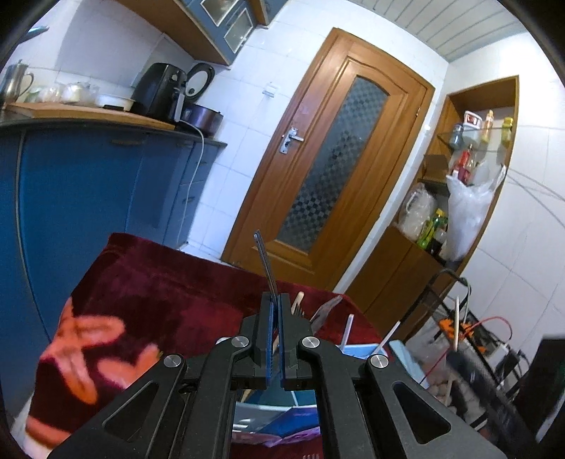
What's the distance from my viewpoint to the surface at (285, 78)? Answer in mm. Depth: 1114 mm.
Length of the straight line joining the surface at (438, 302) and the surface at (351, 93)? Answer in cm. Best guess: 130.4 cm.
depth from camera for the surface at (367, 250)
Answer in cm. Approximately 144.3 cm.
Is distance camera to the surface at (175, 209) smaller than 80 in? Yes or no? yes
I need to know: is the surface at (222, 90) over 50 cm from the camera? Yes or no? yes
